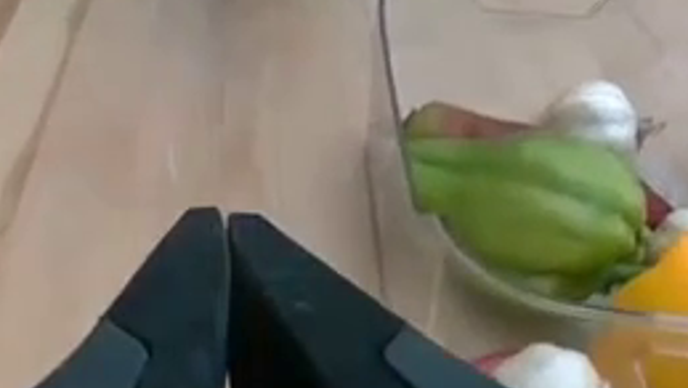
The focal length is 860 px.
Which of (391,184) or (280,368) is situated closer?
(280,368)

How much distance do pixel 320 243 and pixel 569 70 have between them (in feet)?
0.582

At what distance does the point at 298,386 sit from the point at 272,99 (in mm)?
420

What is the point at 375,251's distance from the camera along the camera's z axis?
0.402m

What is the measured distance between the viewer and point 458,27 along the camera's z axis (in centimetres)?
46.1

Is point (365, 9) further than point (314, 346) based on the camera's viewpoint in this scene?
Yes

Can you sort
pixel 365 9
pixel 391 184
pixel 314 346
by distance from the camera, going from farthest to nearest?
pixel 365 9, pixel 391 184, pixel 314 346

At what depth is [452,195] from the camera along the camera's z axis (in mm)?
370

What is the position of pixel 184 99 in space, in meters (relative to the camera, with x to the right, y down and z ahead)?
(-0.089, -0.053, 0.476)

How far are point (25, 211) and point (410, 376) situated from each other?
1.135ft

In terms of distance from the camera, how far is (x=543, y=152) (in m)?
0.364

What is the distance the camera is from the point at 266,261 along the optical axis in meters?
0.092

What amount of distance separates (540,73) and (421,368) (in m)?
0.434

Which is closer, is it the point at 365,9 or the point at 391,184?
the point at 391,184

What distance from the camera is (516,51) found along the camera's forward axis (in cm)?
47.6

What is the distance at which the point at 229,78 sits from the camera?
50.1 cm

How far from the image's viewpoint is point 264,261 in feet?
0.300

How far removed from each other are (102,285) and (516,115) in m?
0.264

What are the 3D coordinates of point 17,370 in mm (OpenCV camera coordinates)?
(-122, 67, 313)

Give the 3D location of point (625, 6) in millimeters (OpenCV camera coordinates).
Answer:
(135, -94, 456)

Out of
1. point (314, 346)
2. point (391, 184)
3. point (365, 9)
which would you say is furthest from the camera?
point (365, 9)

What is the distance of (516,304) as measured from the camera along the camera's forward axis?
0.377m
